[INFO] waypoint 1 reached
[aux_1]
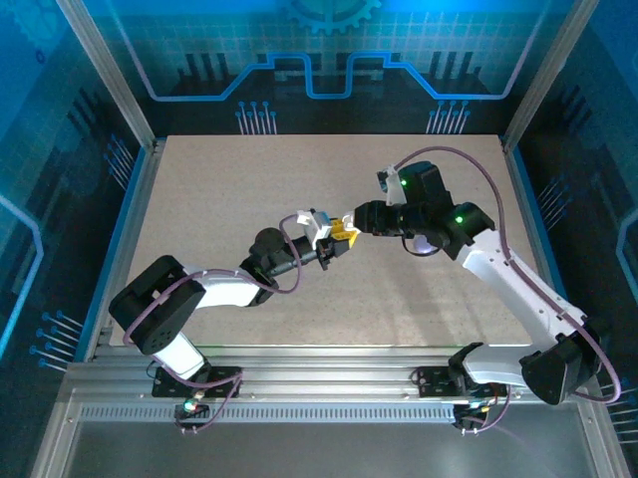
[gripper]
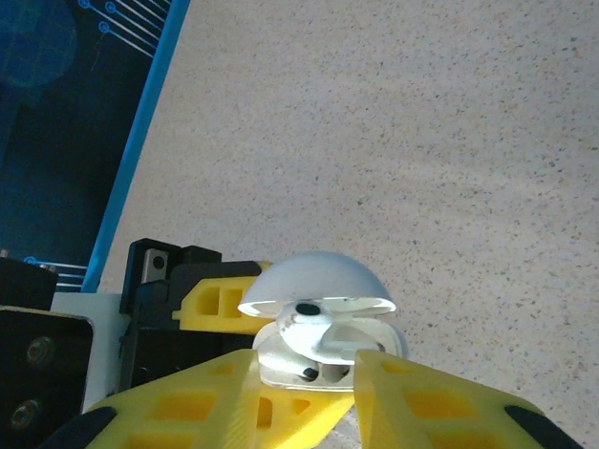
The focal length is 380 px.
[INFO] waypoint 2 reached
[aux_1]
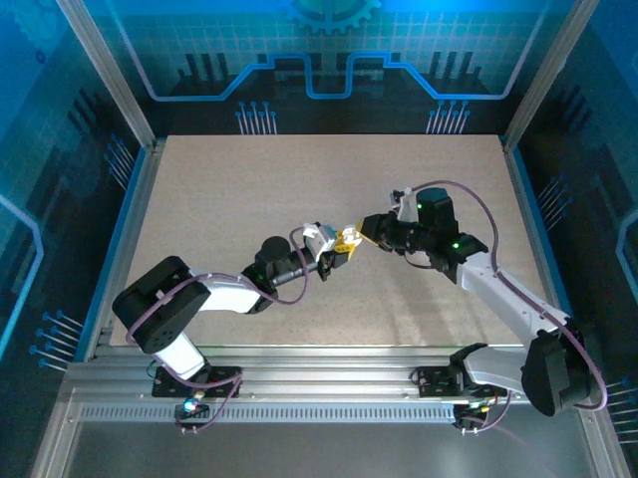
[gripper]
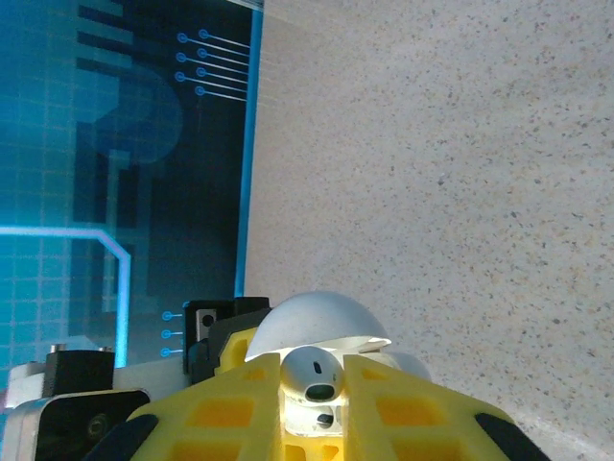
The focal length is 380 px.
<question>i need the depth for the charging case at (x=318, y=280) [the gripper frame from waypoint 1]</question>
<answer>0.104m</answer>
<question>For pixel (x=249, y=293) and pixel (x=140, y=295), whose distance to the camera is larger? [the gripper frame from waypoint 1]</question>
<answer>pixel (x=140, y=295)</answer>
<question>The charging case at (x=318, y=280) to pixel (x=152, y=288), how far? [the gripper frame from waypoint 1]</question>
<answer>0.081m</answer>
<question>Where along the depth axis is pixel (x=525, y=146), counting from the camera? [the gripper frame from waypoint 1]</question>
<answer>0.306m</answer>
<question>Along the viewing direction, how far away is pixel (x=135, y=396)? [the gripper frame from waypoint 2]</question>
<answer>0.144m</answer>
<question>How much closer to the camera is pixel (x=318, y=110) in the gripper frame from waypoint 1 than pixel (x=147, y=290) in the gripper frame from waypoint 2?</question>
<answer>0.278m</answer>
